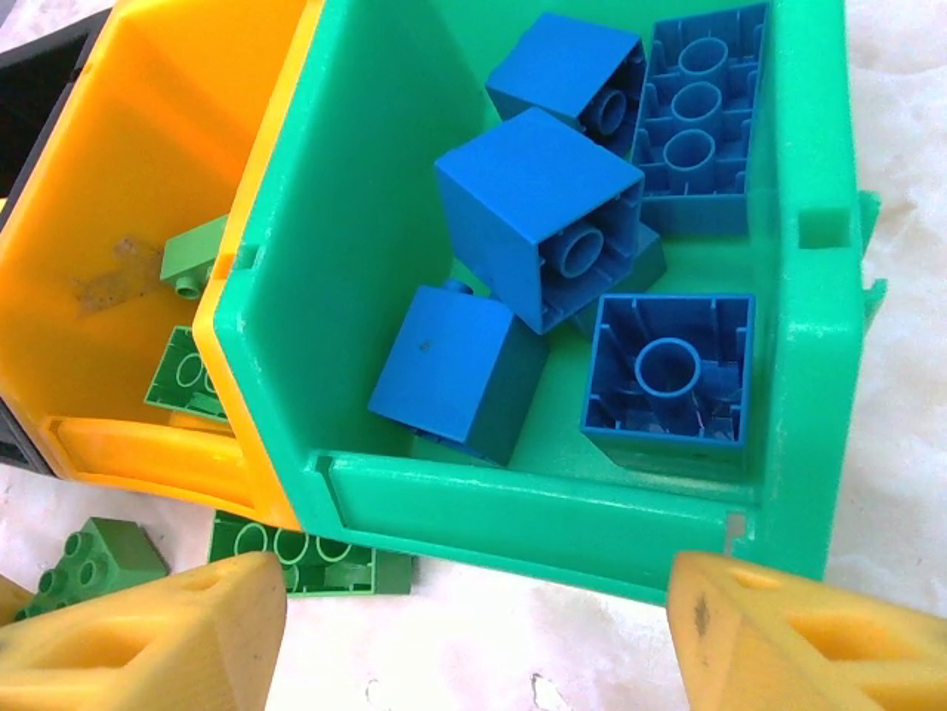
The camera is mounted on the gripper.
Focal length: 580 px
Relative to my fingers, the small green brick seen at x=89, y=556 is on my left.
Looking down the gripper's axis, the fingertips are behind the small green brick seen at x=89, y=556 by 9 cm.
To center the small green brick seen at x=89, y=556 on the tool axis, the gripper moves 14 cm to the left and 8 cm down.
